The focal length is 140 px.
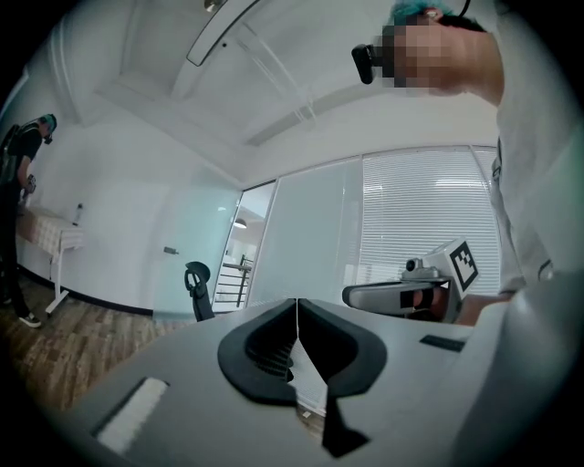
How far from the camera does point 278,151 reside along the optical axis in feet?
6.943

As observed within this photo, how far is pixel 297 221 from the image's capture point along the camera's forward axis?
1453 millimetres

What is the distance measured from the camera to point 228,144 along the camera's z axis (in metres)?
2.292

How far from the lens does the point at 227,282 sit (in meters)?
2.577

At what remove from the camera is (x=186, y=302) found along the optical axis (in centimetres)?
170.6

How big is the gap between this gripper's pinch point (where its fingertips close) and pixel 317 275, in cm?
109.4

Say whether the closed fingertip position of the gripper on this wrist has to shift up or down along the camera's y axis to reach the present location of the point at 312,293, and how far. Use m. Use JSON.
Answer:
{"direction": "down", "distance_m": 0.464}

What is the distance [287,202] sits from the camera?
1.623 m

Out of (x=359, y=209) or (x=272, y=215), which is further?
(x=272, y=215)

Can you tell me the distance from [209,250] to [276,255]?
130.3 cm

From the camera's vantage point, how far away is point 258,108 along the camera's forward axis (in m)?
1.849

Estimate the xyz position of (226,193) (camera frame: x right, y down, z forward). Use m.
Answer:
(-1.144, -0.689, 2.258)

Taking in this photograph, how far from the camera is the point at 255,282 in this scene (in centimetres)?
153.9

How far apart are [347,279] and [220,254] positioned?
79.74 inches

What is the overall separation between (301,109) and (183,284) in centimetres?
328.6

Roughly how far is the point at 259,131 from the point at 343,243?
8.651 feet

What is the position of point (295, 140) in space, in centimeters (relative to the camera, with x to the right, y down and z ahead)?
(6.0, -145.6, 194.1)

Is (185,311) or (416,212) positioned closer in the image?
(416,212)

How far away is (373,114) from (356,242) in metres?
1.610

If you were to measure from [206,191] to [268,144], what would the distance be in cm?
150.9

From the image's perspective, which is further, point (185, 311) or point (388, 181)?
point (185, 311)

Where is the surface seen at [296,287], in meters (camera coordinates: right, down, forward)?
(0.043, 0.509, 1.213)

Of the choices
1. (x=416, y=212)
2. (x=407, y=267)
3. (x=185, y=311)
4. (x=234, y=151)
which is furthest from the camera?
(x=234, y=151)

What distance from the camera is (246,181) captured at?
8.093 ft

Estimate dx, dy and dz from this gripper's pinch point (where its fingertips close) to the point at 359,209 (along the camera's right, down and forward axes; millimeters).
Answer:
(567, -252, 981)

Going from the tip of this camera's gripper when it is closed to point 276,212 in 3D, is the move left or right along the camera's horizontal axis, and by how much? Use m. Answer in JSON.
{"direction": "left", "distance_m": 0.187}

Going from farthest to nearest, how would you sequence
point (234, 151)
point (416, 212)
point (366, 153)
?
point (234, 151) → point (366, 153) → point (416, 212)
